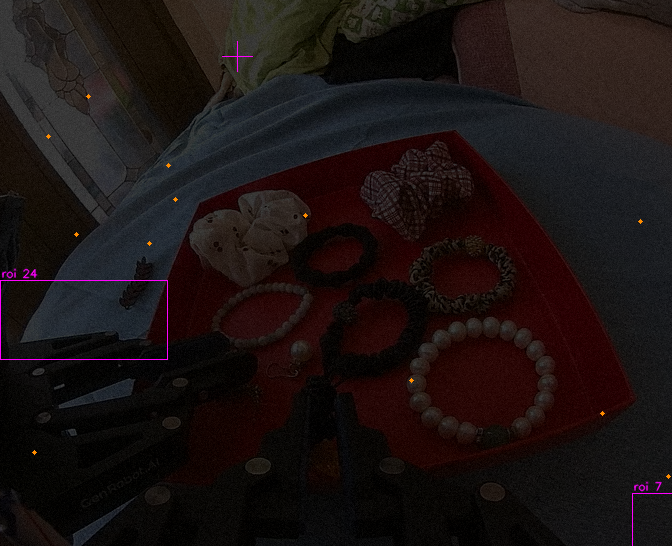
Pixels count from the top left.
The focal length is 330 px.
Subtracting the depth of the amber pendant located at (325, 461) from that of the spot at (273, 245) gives 121 millimeters.
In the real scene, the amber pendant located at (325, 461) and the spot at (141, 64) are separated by 1155 millimeters, point to point.
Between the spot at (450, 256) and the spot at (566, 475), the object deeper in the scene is the spot at (450, 256).
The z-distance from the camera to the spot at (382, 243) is 216 millimeters.
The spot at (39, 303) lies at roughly 628 millimeters from the camera.
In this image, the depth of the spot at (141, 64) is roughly 742 millimeters.
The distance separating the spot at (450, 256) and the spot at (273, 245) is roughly 118 millimeters.
